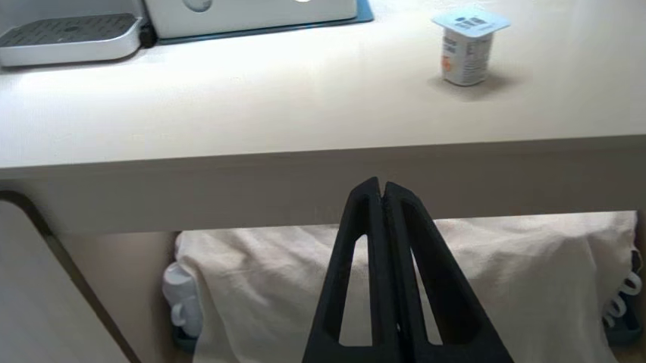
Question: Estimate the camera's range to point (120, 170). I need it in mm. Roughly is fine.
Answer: 491

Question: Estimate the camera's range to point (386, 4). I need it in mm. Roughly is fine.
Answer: 736

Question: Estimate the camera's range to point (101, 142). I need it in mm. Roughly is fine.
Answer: 516

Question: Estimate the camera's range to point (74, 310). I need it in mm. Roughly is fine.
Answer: 631

